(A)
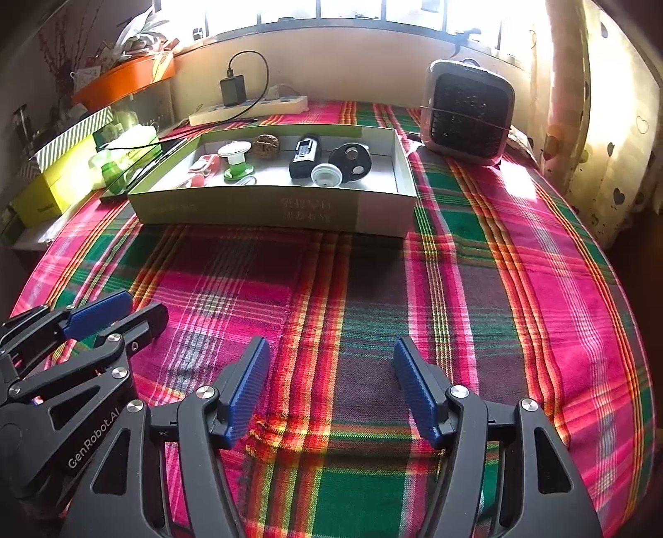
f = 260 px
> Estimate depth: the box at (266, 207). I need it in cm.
The camera sees the box at (266, 207) at a depth of 16.6 centimeters.
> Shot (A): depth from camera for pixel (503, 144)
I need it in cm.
The camera is separated from pixel (503, 144) by 23.0 centimeters.
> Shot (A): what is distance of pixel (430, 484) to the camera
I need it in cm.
Pixel (430, 484) lies at roughly 7.8 centimeters from the camera.
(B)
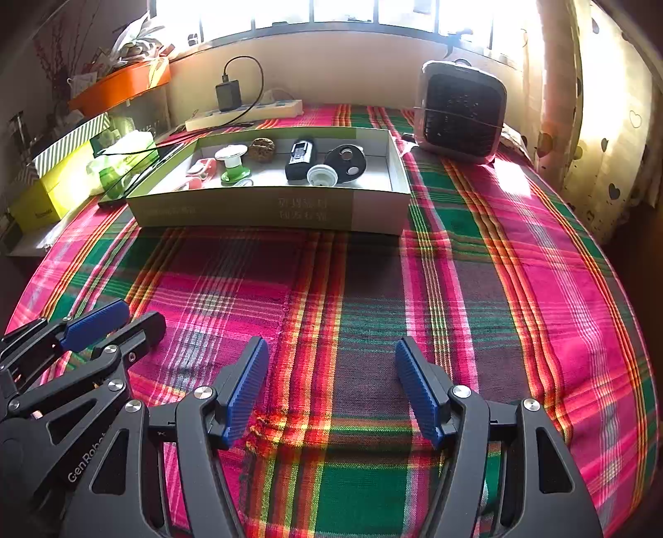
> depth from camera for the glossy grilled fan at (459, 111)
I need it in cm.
From the look of it, the glossy grilled fan at (459, 111) is 22.7 centimeters from the camera.
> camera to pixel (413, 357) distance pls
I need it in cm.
From the look of it, pixel (413, 357) is 9.2 centimeters from the camera.
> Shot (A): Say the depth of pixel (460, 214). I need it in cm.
Relative to the camera, pixel (460, 214) sits at a depth of 19.7 centimeters.
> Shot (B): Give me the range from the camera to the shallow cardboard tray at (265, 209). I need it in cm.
The scene depth at the shallow cardboard tray at (265, 209) is 17.0 centimeters.
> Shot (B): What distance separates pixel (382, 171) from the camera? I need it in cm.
Pixel (382, 171) is at a depth of 24.1 centimeters.
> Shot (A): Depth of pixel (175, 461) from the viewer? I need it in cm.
Pixel (175, 461) is at a depth of 8.1 centimeters.
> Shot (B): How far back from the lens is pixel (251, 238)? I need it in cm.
The scene depth at pixel (251, 238) is 17.8 centimeters.
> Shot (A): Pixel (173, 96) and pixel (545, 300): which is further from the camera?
Of pixel (173, 96) and pixel (545, 300), the one with the larger depth is pixel (173, 96).
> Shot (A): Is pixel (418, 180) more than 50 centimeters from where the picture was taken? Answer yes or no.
No
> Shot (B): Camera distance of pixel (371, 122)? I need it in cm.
The distance from the camera to pixel (371, 122) comes out to 38.1 centimeters.
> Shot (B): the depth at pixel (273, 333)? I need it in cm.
Along the camera's viewing axis, pixel (273, 333) is 13.0 centimeters out.
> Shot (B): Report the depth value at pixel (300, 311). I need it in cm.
The estimated depth of pixel (300, 311) from the camera is 13.9 centimeters.
